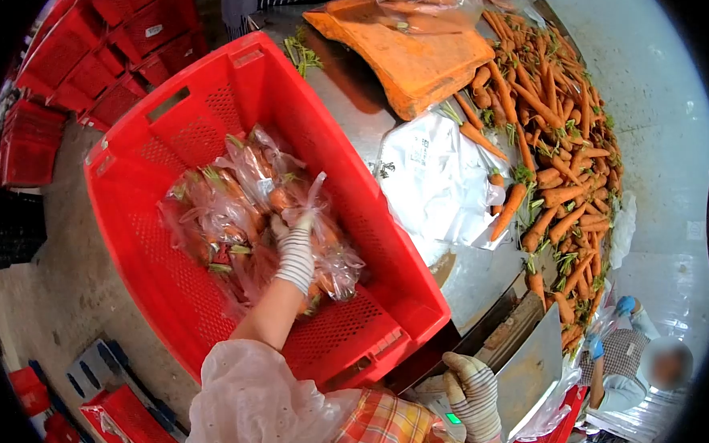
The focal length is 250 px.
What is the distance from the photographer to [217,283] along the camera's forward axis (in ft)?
1.79

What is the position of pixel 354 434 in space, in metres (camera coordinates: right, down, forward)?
(0.001, 0.188, 0.157)

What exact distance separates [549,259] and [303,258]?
0.64 meters

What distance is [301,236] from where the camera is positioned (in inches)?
15.71

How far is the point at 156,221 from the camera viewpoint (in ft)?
1.33

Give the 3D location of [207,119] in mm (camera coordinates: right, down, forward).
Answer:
(-323, -227, 437)

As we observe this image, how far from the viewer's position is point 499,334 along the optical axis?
38.0 centimetres

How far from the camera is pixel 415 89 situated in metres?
0.31

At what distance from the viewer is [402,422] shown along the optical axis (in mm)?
193

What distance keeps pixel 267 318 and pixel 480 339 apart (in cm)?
44.4

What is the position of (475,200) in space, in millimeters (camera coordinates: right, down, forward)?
(229, -40, 427)

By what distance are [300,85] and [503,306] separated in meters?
0.61

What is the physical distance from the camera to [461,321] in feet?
1.42

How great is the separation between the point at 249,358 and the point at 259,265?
0.33 meters

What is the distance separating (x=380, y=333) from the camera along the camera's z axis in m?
0.40

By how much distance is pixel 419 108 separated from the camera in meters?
0.36
